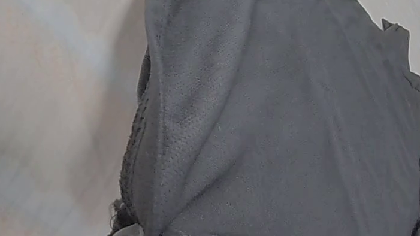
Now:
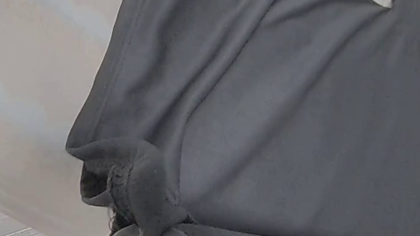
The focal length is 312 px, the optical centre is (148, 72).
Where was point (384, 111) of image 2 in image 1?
[370, 159]
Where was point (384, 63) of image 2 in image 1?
[371, 106]
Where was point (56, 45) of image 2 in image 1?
[4, 43]
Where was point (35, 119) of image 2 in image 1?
out of view
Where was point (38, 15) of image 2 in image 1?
out of view
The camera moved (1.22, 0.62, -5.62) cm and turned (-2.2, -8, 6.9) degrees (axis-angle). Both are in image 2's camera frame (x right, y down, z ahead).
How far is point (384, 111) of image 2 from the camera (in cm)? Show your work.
Same point in image 1: (370, 159)
Lens distortion: too large to triangulate
Depth ≈ 31.1 cm
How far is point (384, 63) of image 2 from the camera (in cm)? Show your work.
Same point in image 1: (371, 106)
Lens distortion: too large to triangulate
Depth ≈ 34.3 cm
